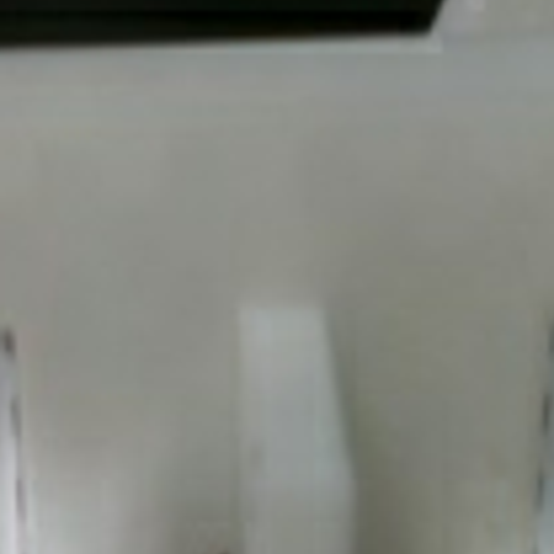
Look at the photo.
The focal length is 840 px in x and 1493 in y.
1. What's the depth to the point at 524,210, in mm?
Estimated at 77 millimeters.
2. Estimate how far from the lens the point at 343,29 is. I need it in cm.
Roughly 13.6 centimeters.
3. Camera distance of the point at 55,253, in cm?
I'd estimate 7.5 centimeters.
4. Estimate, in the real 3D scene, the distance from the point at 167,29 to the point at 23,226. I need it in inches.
Estimated: 2.6 inches.
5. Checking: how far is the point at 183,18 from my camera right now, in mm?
Maybe 136 millimeters.
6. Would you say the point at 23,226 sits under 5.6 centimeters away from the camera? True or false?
false
